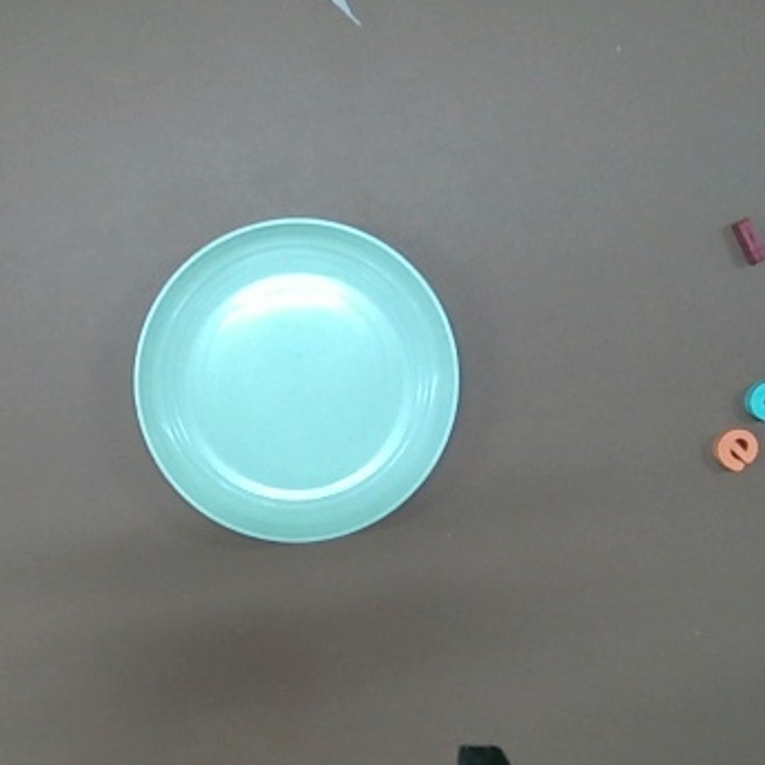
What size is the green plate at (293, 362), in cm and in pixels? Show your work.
Real span ≈ 19.5 cm
Opposite edges: (136, 380), (457, 380)
Span in the image = 457 − 136 = 321 px
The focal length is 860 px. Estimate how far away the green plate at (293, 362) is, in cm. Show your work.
Distance from the camera = focal length × real span ÷ span in the image = 860 × 19.5 ÷ 321 = 52.2 cm
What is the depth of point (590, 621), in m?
0.561
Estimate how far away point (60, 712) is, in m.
0.574
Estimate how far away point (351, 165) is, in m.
0.531
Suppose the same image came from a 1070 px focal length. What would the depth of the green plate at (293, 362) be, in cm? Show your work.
Distance from the camera = focal length × real span ÷ span in the image = 1070 × 19.5 ÷ 321 = 65.0 cm
